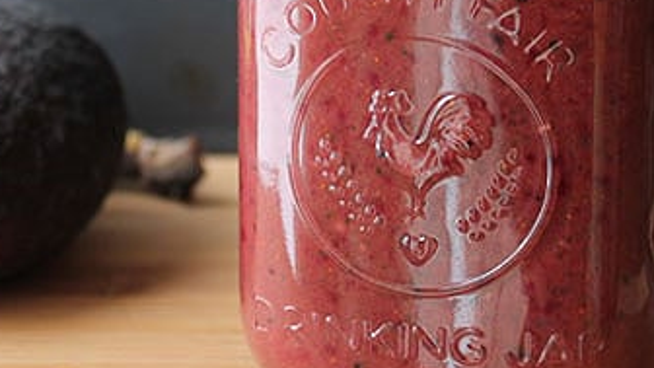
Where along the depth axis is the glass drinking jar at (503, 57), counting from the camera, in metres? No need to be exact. Looks like 0.46 m.
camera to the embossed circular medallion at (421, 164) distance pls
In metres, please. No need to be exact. Depth: 0.46 m.
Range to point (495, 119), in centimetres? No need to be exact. That's 46 cm.
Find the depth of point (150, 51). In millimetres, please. Close to 667 mm.
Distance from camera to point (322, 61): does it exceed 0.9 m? no
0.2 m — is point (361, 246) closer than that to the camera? no
